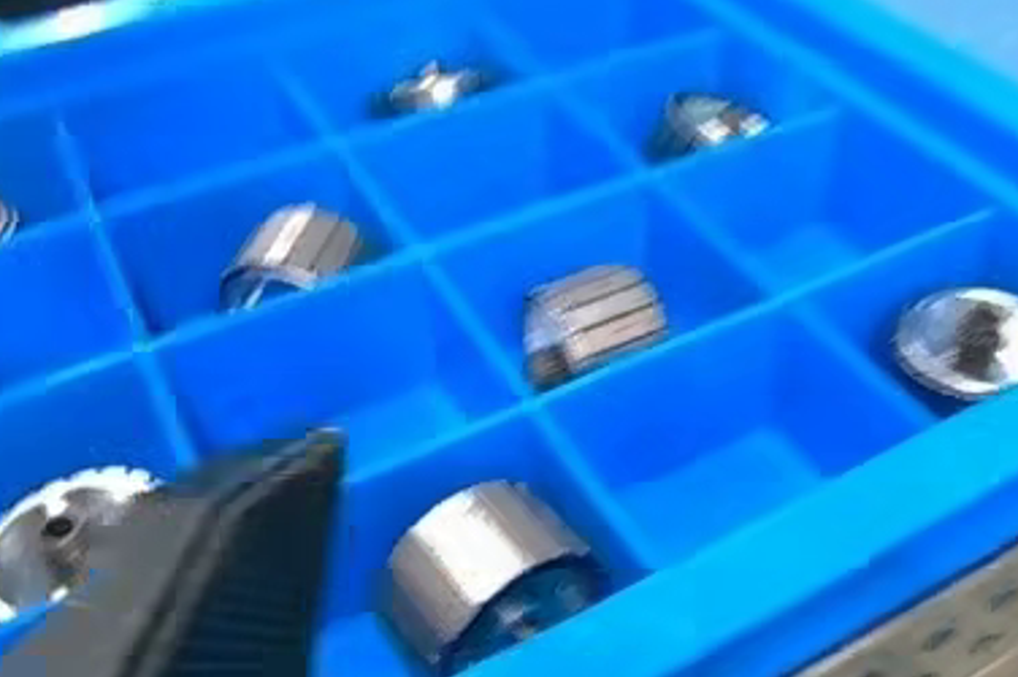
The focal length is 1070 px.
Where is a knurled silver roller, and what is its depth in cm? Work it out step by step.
Location: (599, 312)
Edges: (524, 344), (653, 293)
Apparent size = √((653 − 524)² + (344 − 293)²) = 139 px
True size ≈ 2.7 cm
Depth = focal length × true size / apparent size = 1070 × 2.7 / 139 = 20.8 cm
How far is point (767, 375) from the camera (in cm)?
20.2
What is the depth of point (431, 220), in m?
0.258
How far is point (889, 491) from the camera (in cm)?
14.7
